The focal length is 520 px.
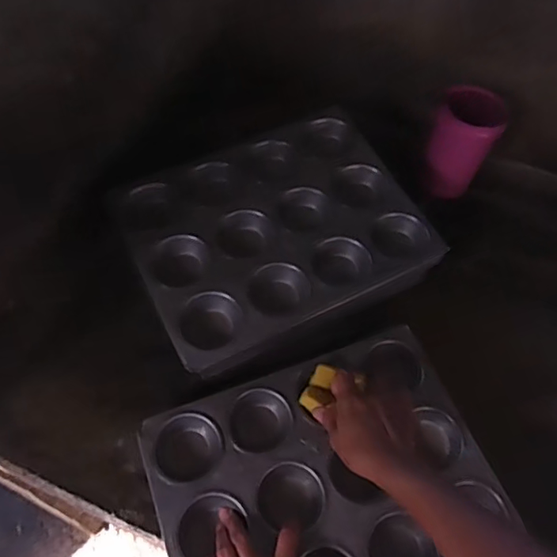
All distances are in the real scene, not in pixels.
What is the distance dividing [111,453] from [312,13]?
2.162ft

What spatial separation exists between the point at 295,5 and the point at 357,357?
522 mm

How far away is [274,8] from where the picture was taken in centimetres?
78.1

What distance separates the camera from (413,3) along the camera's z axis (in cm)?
70.2

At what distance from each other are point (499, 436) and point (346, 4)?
639mm

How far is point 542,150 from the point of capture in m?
0.796

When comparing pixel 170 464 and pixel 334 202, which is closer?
pixel 170 464

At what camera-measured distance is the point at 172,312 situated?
22.32 inches

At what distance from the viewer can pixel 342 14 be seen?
0.761 metres

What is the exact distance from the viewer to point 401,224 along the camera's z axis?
64.4 centimetres

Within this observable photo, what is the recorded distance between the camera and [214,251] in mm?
618

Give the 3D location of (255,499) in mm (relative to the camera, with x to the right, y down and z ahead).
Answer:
(-23, 220, 522)

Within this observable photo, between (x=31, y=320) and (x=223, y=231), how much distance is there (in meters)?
0.240

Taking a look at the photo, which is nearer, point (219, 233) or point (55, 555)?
point (219, 233)

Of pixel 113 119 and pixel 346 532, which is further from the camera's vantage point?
pixel 113 119

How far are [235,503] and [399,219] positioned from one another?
1.230 feet

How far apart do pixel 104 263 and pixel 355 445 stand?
377 mm

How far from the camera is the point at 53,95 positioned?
544 millimetres

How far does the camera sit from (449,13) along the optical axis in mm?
682

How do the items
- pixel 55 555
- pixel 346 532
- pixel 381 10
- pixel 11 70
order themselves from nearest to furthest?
pixel 11 70
pixel 346 532
pixel 381 10
pixel 55 555

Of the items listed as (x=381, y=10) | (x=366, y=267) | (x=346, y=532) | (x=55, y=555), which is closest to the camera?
(x=346, y=532)

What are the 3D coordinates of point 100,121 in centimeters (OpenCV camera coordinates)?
(-21.4, -18.8, 62.7)

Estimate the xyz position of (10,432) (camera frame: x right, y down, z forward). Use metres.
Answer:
(-0.285, 0.163, 0.557)
